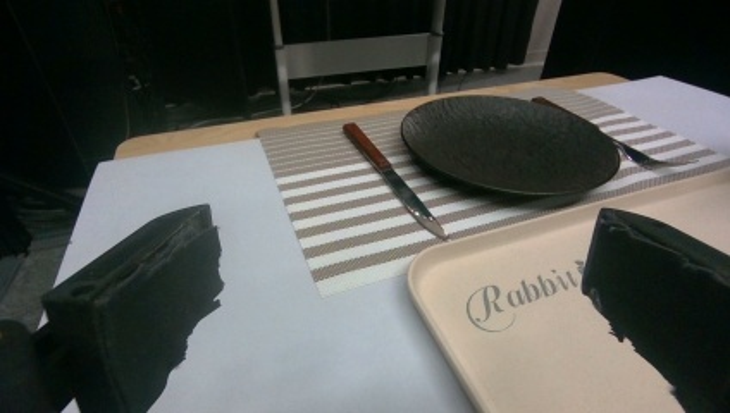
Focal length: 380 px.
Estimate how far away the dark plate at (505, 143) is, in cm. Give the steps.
True size: about 20.4 cm
Edge pixels: (401, 128), (619, 161)
Size in the image = sqrt((619 - 401)^2 + (161 - 128)^2) = 220 px
Distance from the camera = focal length * true size / size in the image = 380 * 20.4 / 220 = 35.2 cm
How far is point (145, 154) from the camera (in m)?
0.425
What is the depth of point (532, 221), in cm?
28.2
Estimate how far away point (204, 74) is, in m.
1.652
